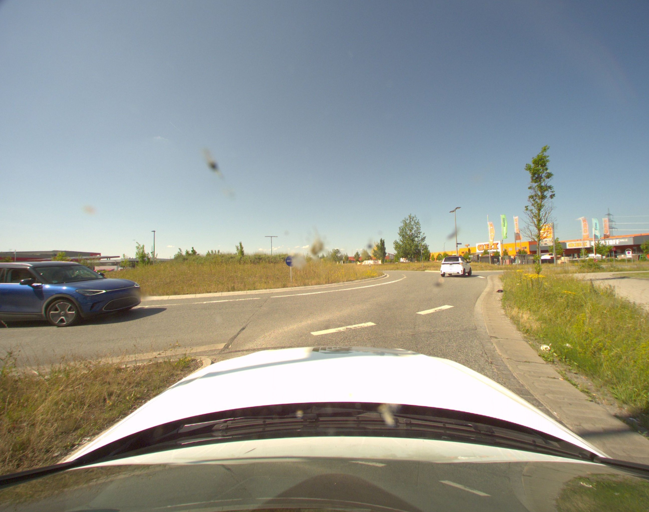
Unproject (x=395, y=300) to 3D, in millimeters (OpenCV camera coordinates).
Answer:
(2216, 1486, 8026)

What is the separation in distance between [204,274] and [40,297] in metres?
8.12

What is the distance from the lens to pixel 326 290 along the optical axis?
10.9 meters

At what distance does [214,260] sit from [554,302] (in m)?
17.5

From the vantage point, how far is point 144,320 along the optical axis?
6.32m

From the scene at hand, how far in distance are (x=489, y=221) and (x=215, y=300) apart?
49012mm

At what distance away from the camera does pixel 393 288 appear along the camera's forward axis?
11.2 metres

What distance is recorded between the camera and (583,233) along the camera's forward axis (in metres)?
51.3

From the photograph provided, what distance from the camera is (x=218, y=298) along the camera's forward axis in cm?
950

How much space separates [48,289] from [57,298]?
0.35 meters

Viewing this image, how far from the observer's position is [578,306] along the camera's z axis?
19.2ft

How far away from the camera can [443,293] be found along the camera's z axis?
356 inches

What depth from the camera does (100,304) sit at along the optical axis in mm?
6467

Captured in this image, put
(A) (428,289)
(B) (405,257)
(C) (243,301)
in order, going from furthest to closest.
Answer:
(B) (405,257), (A) (428,289), (C) (243,301)

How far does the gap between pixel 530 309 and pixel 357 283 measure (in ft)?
26.9

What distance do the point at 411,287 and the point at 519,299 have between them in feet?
16.0

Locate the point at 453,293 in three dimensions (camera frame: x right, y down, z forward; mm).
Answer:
(4686, 1439, 9177)

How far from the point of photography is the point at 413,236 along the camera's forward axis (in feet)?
171

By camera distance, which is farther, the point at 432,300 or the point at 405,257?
the point at 405,257

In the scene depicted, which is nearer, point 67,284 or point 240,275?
point 67,284

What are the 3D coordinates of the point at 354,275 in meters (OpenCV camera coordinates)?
(1.67, 1.35, 15.86)

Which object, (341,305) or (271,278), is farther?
(271,278)

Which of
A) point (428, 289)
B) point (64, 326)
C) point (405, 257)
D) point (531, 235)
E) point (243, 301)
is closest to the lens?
point (64, 326)
